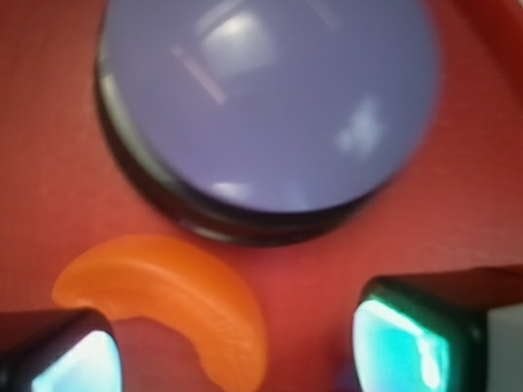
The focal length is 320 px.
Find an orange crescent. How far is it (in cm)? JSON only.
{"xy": [175, 304], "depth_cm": 8.0}
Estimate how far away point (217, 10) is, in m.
0.062
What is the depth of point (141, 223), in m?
0.088
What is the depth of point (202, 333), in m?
0.081
